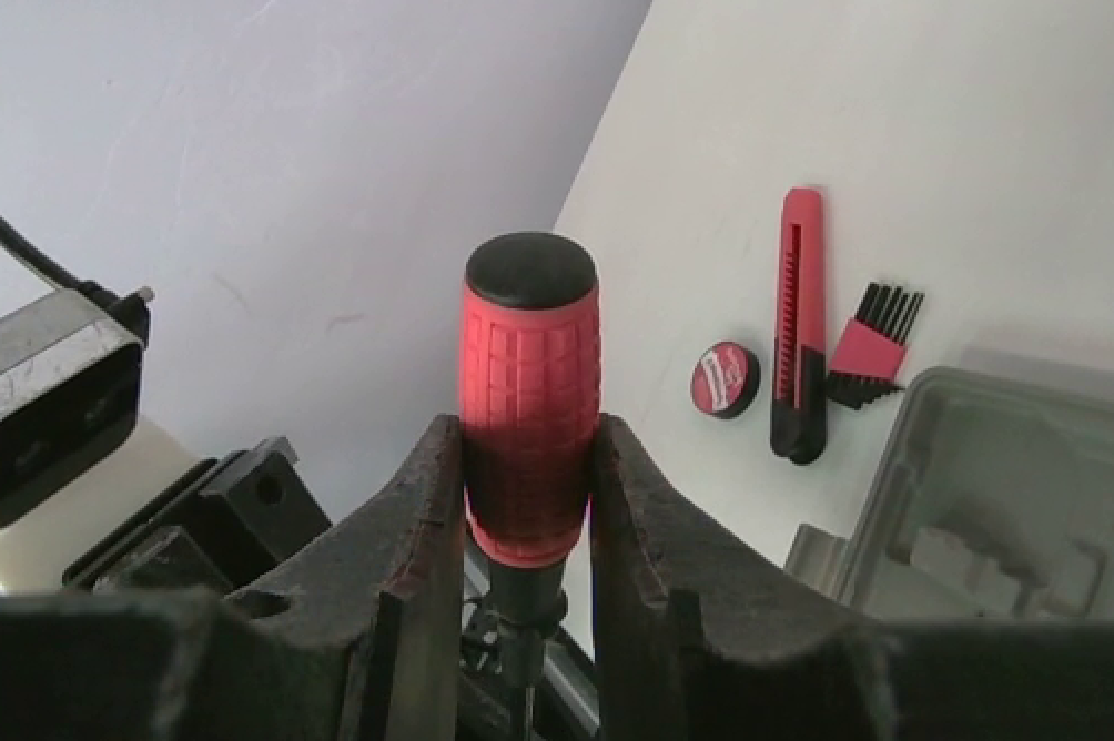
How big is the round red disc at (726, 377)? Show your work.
True size ≈ 4.0 cm
Endpoints: (709, 413), (741, 348)
Size in the image = √((741 - 709)² + (413 - 348)²) = 72 px
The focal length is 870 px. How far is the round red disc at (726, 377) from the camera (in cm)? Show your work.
Depth = focal length × true size / size in the image = 870 × 4.0 / 72 = 48.3 cm
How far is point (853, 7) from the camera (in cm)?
51.3
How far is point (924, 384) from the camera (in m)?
0.363
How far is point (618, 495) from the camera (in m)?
0.106
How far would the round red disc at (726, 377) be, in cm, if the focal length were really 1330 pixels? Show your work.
Depth = focal length × true size / size in the image = 1330 × 4.0 / 72 = 73.9 cm
